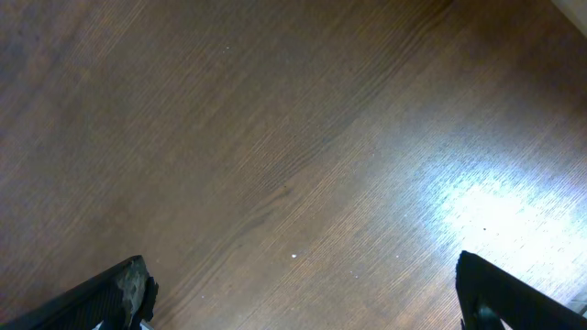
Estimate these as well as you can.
Pixel [425, 83] is how far from the camera?
Around 35.6 cm.
What's the z-distance of pixel [487, 210] from the camera?
It's 37.4 cm away.
If you measured straight from pixel [487, 210] to pixel [514, 182] with a ruler, what would you get?
The distance is about 4.7 cm.
